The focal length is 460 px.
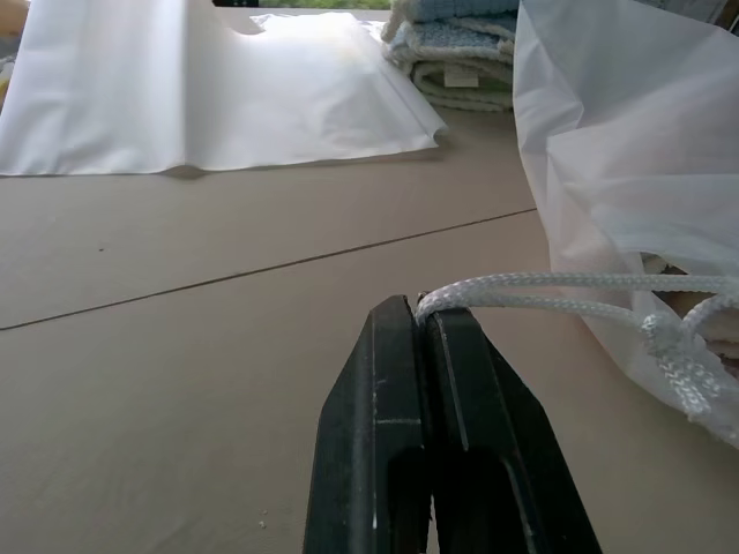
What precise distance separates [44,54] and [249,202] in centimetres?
15.3

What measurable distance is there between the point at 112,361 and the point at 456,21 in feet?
1.019

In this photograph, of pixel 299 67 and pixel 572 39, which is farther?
pixel 299 67

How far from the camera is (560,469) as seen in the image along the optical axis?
0.057 metres

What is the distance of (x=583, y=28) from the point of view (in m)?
0.220

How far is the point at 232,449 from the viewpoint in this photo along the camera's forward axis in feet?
0.435

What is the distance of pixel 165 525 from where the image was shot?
11.5 centimetres

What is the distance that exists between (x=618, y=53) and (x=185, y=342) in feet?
0.763

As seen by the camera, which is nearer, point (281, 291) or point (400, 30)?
point (281, 291)

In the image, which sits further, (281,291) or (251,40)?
(251,40)

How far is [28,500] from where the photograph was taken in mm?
115

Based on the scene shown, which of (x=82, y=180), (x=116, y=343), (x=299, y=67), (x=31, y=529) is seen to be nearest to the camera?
(x=31, y=529)

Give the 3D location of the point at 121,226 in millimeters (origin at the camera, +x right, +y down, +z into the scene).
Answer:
(-107, -22, 196)

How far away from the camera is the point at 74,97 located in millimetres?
241

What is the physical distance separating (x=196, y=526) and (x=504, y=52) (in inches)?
12.55

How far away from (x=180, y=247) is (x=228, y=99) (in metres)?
0.132

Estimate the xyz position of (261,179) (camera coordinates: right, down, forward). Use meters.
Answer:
(-0.056, -0.052, 0.239)

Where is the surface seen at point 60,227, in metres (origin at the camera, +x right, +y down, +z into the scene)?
(-0.131, -0.021, 0.192)

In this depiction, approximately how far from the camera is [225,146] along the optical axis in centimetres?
25.1

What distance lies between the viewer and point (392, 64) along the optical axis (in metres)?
0.340

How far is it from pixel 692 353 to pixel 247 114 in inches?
10.22

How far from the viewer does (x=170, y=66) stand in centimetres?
25.4

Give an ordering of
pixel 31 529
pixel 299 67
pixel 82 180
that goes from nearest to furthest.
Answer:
1. pixel 31 529
2. pixel 82 180
3. pixel 299 67
